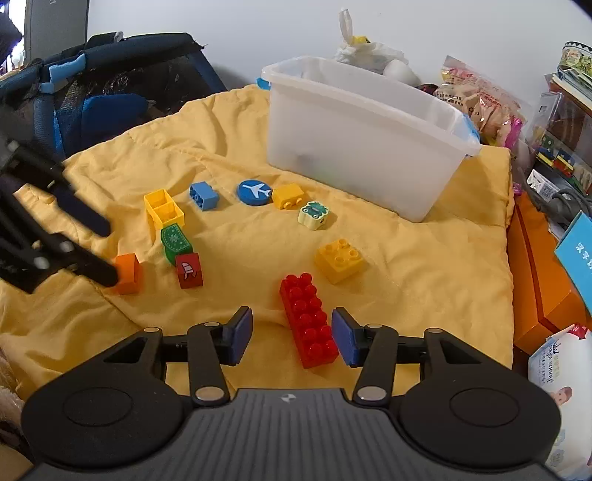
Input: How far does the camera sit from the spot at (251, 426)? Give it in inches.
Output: 1.8 in.
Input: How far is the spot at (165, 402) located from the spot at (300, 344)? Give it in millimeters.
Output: 146 mm.
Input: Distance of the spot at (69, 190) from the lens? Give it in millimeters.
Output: 143 mm.
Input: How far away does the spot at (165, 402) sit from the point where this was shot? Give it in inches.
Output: 2.0 in.
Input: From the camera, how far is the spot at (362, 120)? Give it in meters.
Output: 0.277 m.
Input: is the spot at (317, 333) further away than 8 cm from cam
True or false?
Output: True.
